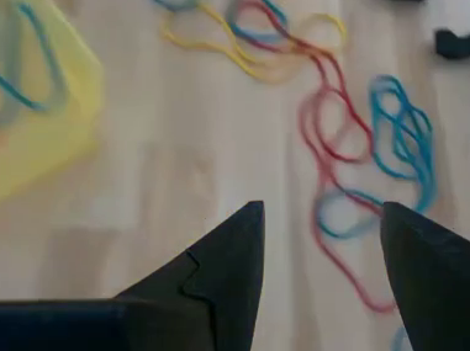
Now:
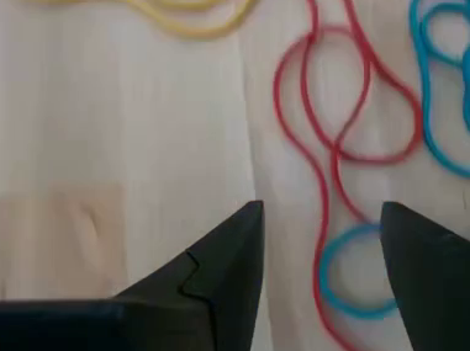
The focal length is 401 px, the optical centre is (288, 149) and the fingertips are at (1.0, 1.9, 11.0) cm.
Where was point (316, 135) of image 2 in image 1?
[320, 142]
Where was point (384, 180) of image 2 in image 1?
[351, 170]
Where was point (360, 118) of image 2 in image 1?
[342, 137]
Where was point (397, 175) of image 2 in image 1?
[358, 168]
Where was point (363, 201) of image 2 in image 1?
[340, 178]
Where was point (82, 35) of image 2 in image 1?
[203, 68]
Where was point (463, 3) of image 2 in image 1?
[397, 89]
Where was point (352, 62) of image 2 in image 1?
[340, 108]
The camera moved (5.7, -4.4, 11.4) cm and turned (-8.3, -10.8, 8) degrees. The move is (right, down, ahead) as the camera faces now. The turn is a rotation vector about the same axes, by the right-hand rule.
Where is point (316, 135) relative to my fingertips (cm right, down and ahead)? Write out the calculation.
Match in image 1: (320, 142)
Lens distortion: small
Without the rotation = (320, 142) rotated by (8.3, 10.8, -8) degrees = (394, 72)
Parallax in x = 394 - 316 = 78 px
Pixels from centre = 394 - 288 = 106 px
Depth = (focal length * move right - pixels from centre * move ahead) / parallax = (401 * 5.7 - 106 * 11.4) / 78 = (2285.7 - 1208.4) / 78 = 1077.3 / 78 = 13.8 cm
Right of the camera = (x - centre x) * depth / focal length = (316 - 288) * 13.8 / 401 = 1.0 cm
Down from the camera = (y - centre y) * depth / focal length = (135 - 149) * 13.8 / 401 = -0.5 cm
Offset = (right, down, depth) - fingertips = (1.0, -0.5, 13.8) - (1.0, 1.9, 11.0) = (0.0, -2.4, 2.8) cm
Between the fingers? no
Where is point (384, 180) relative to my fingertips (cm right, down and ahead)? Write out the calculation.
Match in image 1: (351, 170)
Lens distortion: small
Without the rotation = (351, 170) rotated by (8.3, 10.8, -8) degrees = (430, 96)
Parallax in y = 96 - 180 = -84 px
Pixels from centre = 96 - 149 = -53 px
Depth = (focal length * move down - pixels from centre * move ahead) / parallax = (401 * (-4.4) - (-53) * 11.4) / (-84) = (-1764.4 - (-604.2)) / (-84) = -1160.2 / (-84) = 13.8 cm
Right of the camera = (x - centre x) * depth / focal length = (384 - 288) * 13.8 / 401 = 3.3 cm
Down from the camera = (y - centre y) * depth / focal length = (180 - 149) * 13.8 / 401 = 1.1 cm
Offset = (right, down, depth) - fingertips = (3.3, 1.1, 13.8) - (1.0, 1.9, 11.0) = (2.3, -0.8, 2.8) cm
Between the fingers? no
